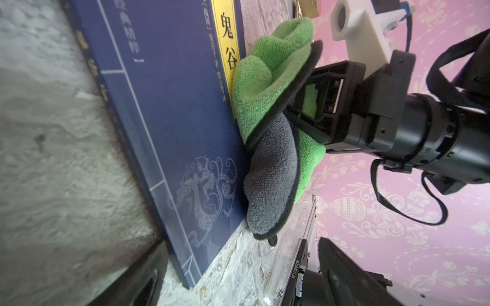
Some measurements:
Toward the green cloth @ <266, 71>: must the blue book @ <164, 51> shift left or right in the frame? right
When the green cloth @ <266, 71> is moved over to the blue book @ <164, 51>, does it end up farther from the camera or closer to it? closer
